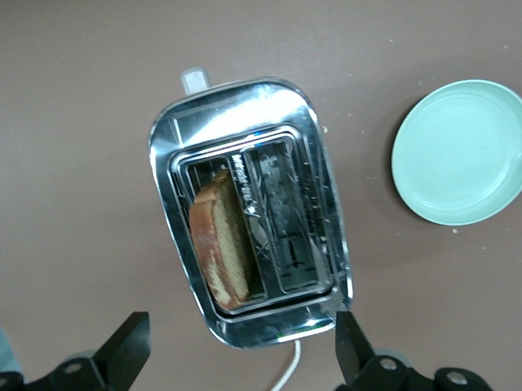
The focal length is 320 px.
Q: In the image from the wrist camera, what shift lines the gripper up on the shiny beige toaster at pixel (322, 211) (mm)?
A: Go 62 millimetres right and 41 millimetres up.
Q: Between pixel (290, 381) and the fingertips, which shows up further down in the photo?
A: Pixel (290, 381) is further down in the photo.
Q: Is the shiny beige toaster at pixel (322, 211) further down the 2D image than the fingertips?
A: No.
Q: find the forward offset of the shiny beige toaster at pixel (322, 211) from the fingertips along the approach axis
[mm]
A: I'd say 118 millimetres.
